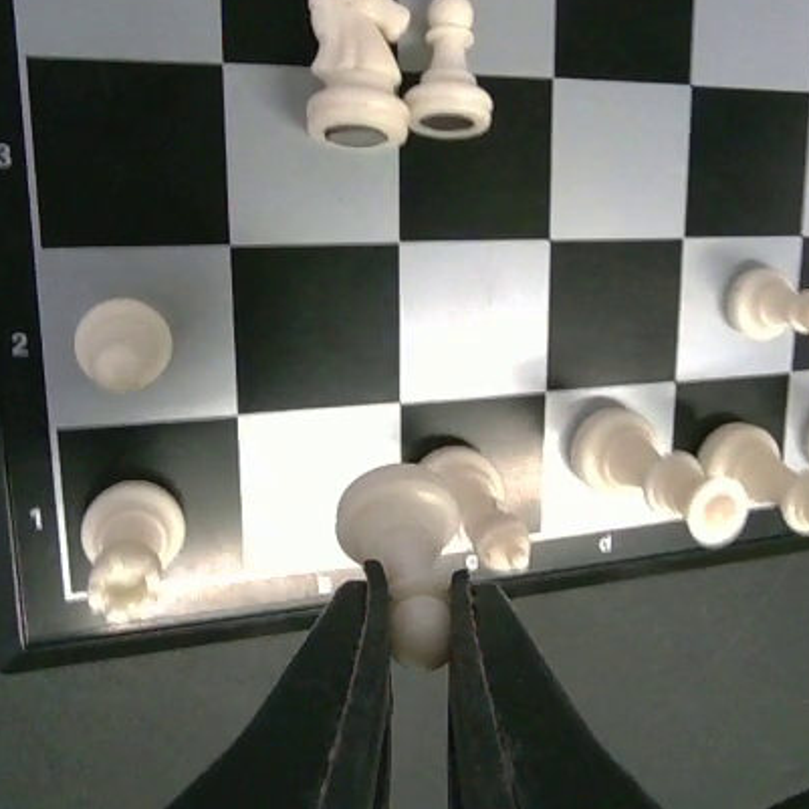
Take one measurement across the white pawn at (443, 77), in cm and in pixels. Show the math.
Physical size ≈ 2.3 cm
Opposite edges: (429, 8), (457, 138)
Size in pixels = √((457 − 429)² + (138 − 8)²) = 133 px
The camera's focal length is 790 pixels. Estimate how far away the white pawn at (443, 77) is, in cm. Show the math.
Distance from the camera = focal length × physical size / size in pixels = 790 × 2.3 / 133 = 13.7 cm
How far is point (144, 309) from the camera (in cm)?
13.7
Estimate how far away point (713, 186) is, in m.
0.169
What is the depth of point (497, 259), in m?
0.158
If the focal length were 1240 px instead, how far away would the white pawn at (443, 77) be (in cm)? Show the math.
Distance from the camera = focal length × physical size / size in pixels = 1240 × 2.3 / 133 = 21.4 cm
